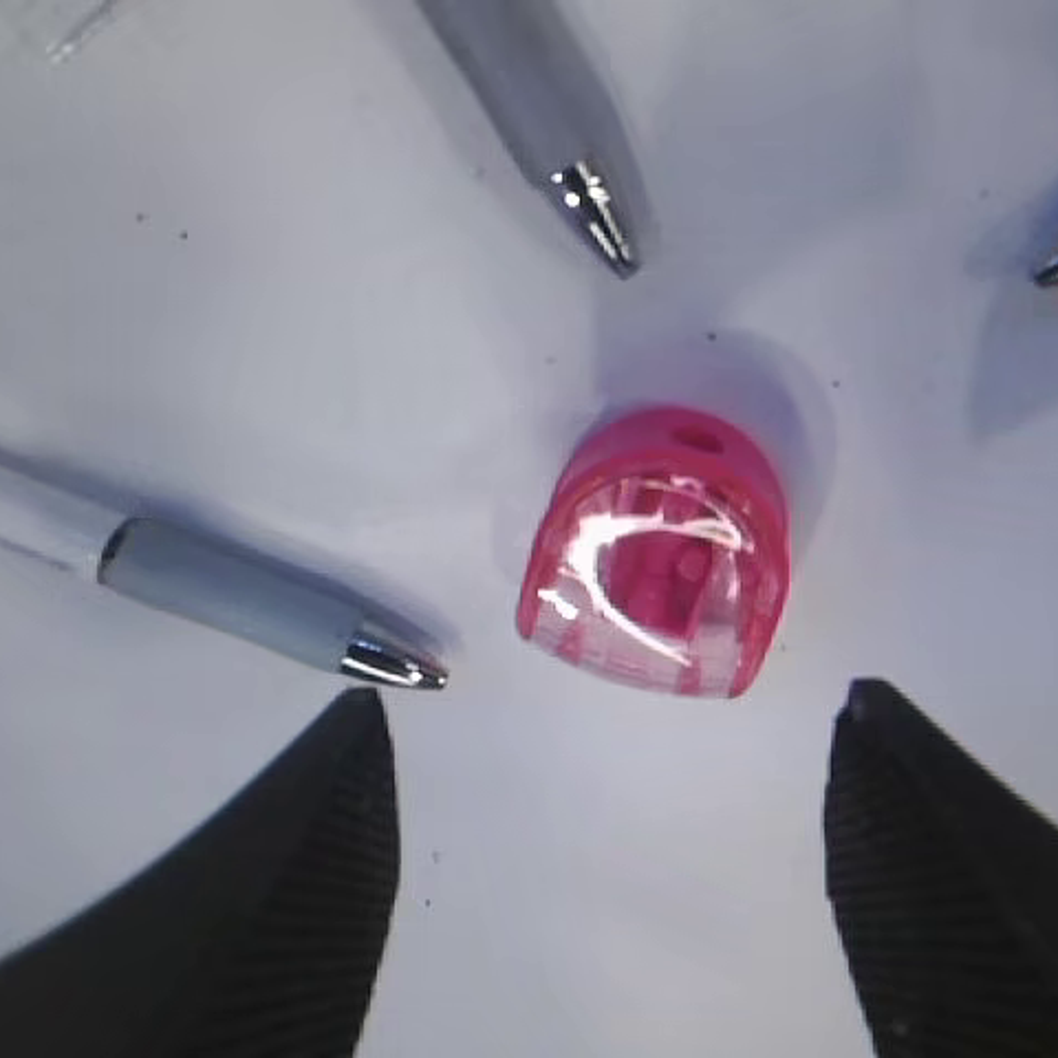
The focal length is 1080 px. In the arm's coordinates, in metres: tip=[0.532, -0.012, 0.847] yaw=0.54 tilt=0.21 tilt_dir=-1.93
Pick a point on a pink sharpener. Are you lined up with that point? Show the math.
Pink sharpener: at (657, 578)
Going straight down, the gripper lands at: (638, 550)
Offset right in the picture ≈ 0.003 m
Offset up in the picture ≈ -0.004 m
Picture right, in the arm's axes = (cos(yaw), sin(yaw)) = (cos(0.54), sin(0.54)) = (0.858, 0.514)
Picture up, in the arm's axes = (-sin(yaw), cos(yaw)) = (-0.514, 0.858)
Move = offset right × picture right + offset up × picture up = 0.003 × (0.858, 0.514) + (-0.004) × (-0.514, 0.858) = (0.005, -0.002) m
Goal = tip + move = (0.532, -0.012) + (0.005, -0.002) = (0.537, -0.014) m
Length of the move = √(0.005² + (-0.002)²) = 0.005 m
Lined up (within 0.02 m)? 0.005 < 0.02, so yes
